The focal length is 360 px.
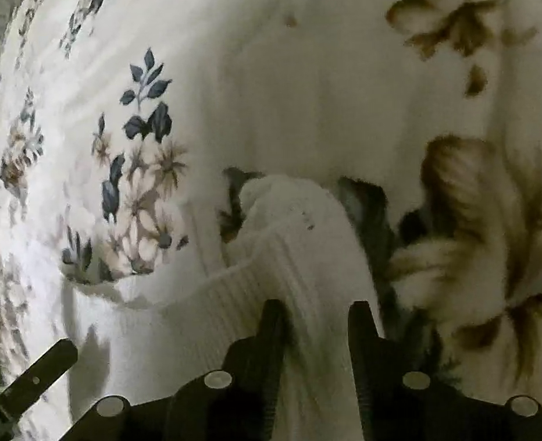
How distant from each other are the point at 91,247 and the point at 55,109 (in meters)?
0.21

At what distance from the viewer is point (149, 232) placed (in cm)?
25.9

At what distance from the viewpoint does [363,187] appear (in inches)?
6.76

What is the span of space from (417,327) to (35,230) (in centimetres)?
46.1

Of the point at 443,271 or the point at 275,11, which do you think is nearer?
the point at 443,271

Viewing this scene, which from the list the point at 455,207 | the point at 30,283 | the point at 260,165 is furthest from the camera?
the point at 30,283

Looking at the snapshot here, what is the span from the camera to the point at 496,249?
13.5 cm

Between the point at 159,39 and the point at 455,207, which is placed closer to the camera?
the point at 455,207

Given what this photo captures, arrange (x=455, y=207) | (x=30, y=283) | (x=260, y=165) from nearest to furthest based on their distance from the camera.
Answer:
(x=455, y=207)
(x=260, y=165)
(x=30, y=283)

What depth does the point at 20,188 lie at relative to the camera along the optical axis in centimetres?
45.3

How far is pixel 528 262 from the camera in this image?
0.414 feet

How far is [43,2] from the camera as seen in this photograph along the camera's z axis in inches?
20.17

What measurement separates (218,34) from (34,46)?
1.679 feet

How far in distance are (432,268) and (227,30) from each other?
0.20 meters

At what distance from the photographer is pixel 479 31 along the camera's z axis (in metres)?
0.14

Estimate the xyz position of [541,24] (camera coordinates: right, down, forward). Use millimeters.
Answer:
(130, -99, 119)

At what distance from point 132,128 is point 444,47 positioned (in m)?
0.24

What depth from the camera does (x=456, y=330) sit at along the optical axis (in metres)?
0.14

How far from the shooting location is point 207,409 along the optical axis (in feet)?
0.22

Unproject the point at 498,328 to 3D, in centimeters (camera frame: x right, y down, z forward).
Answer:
(10.1, 4.9, 13.2)

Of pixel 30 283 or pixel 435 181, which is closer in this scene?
pixel 435 181

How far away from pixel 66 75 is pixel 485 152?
0.46m

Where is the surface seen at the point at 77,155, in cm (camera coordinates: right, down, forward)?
(-20.9, -6.8, 33.7)
